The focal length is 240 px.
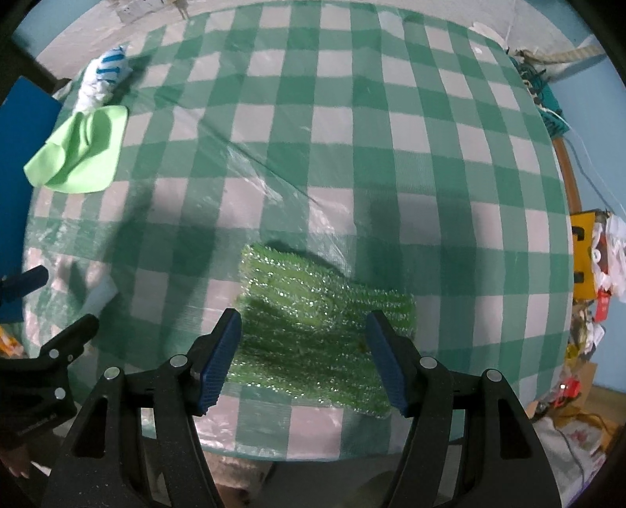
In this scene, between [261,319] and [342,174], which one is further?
[342,174]

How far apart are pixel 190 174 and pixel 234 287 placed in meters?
0.088

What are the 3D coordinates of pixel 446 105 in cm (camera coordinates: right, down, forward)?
(11.6, -12.7, 15.7)

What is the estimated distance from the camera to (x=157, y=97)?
0.509 ft

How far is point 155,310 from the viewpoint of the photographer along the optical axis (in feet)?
0.441

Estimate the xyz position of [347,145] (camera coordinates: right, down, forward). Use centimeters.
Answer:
(2.4, -7.5, 15.6)

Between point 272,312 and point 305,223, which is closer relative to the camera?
point 272,312

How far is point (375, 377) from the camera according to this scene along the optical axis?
116 mm

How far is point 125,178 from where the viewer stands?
0.149 m

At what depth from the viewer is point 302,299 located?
0.124m

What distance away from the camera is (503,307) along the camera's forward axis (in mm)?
138

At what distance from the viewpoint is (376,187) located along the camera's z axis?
0.152 meters

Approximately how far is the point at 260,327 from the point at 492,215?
0.591 ft

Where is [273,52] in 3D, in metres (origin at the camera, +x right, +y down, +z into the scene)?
(-0.033, -0.180, 0.159)

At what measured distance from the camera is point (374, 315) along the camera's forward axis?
0.105 meters

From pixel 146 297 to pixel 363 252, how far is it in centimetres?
14.7

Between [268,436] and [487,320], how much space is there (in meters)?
0.165

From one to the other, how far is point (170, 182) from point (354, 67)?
17.6 centimetres

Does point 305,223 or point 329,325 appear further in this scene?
point 305,223

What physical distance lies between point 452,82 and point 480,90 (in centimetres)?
3.3

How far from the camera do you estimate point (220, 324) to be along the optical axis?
0.319 ft
